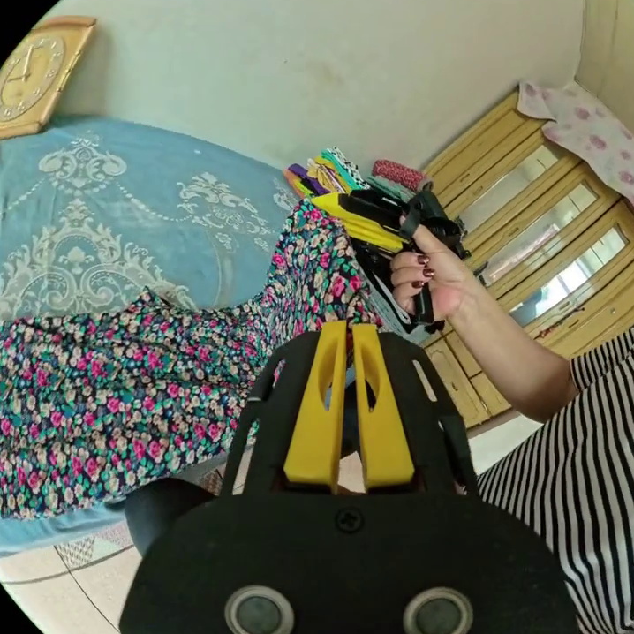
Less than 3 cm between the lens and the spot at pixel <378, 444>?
no
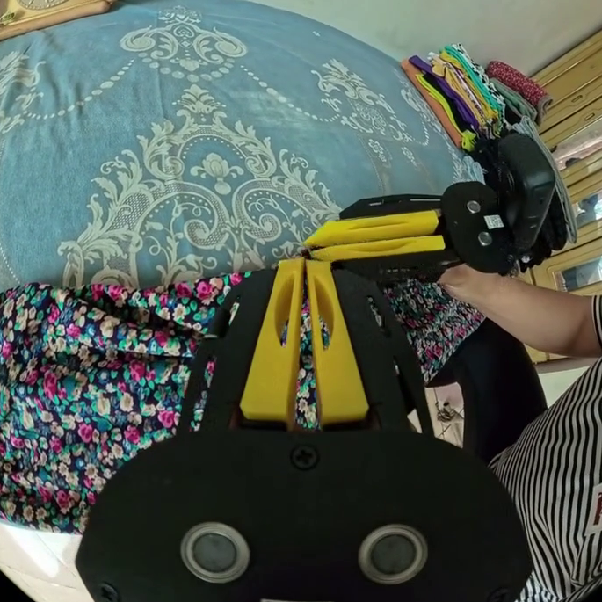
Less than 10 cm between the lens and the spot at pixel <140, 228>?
no
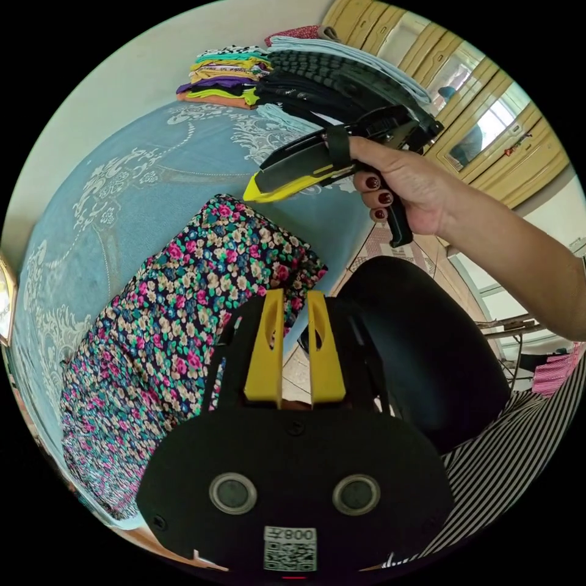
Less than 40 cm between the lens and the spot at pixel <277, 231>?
yes
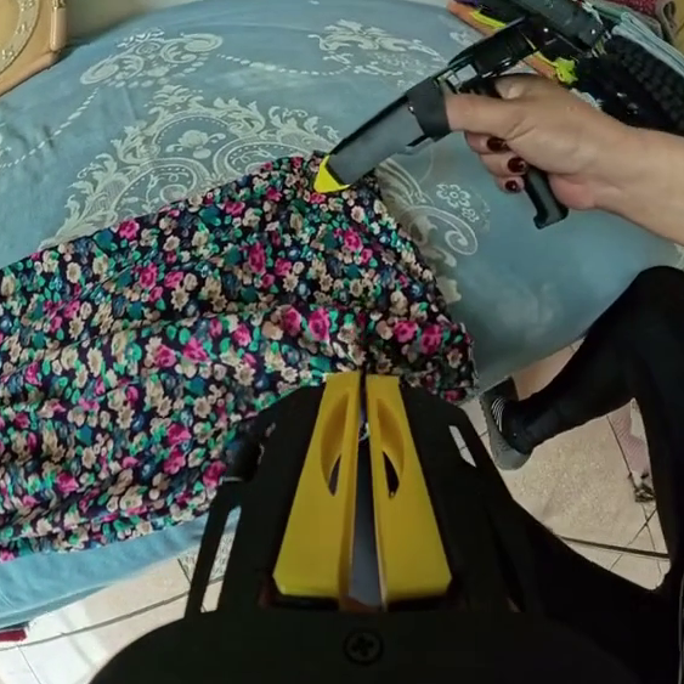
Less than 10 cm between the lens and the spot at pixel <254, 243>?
no
